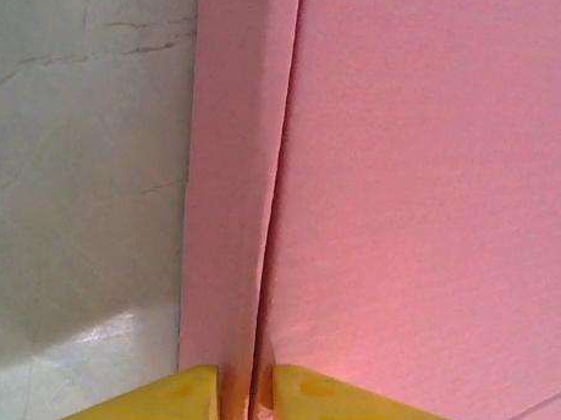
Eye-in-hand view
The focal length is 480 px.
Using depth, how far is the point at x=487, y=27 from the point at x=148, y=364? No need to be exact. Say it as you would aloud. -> Eleven centimetres
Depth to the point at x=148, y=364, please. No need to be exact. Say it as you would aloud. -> Eleven centimetres
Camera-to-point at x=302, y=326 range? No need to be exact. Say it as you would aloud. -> Nine centimetres
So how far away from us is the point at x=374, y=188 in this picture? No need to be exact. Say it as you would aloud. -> Ten centimetres
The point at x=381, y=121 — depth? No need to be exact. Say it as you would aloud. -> Nine centimetres
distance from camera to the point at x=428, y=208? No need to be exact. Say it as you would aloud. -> Eleven centimetres
